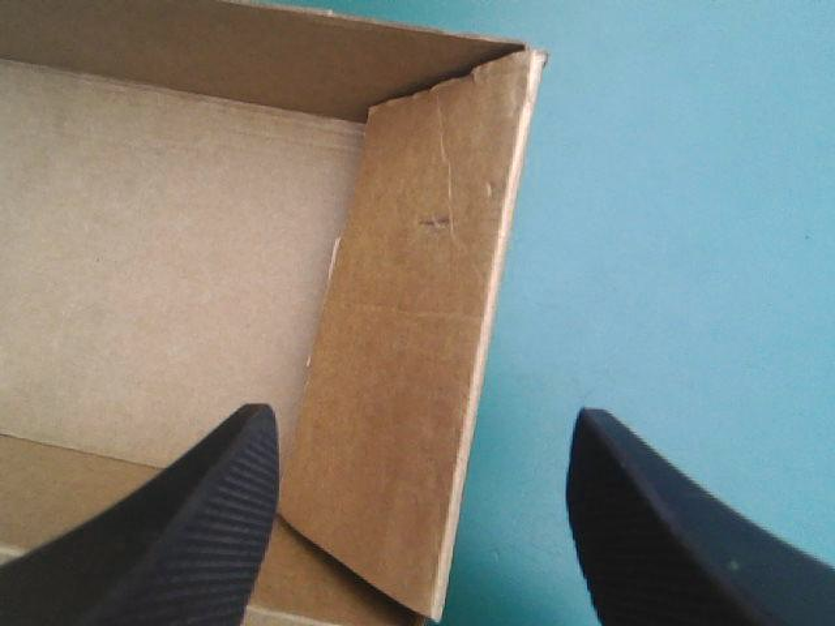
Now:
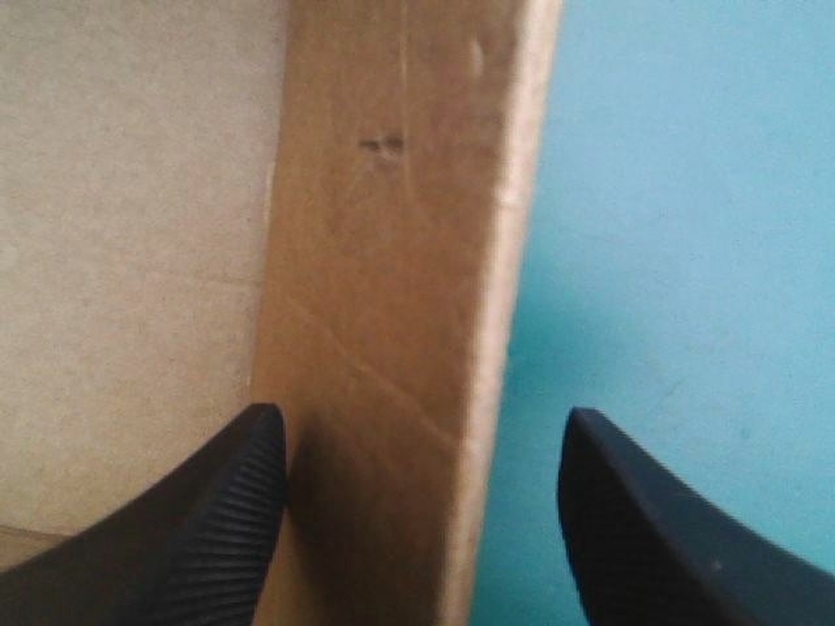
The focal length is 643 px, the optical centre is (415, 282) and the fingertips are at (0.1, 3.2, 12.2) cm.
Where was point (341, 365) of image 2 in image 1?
[404, 320]
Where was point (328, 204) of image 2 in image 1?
[394, 251]
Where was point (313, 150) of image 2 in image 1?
[381, 228]
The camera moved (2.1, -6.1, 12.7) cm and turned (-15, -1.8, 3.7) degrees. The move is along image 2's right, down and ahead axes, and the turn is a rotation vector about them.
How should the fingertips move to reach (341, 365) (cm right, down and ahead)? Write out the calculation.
Same point in image 1: (404, 320)
Lens distortion: small
Without the rotation = (404, 320) rotated by (15, 1.8, -3.7) degrees = (421, 150)
Disparity in y = 150 − 365 = -215 px
Pixels from centre = 150 − 282 = -132 px
Depth = (focal length × move down − pixels from centre × move ahead) ÷ disparity = (643 × (-6.1) − (-132) × 12.7) ÷ (-215) = (-3922.3 − (-1676.4)) ÷ (-215) = -2245.9 ÷ (-215) = 10.4 cm
Right of the camera = (x − centre x) × depth ÷ focal length = (341 − 415) × 10.4 ÷ 643 = -1.2 cm
Down from the camera = (y − centre y) × depth ÷ focal length = (365 − 282) × 10.4 ÷ 643 = 1.3 cm
Offset = (right, down, depth) − fingertips = (-1.2, 1.3, 10.4) − (0.1, 3.2, 12.2) = (-1.3, -1.9, -1.8) cm
Between the fingers? no
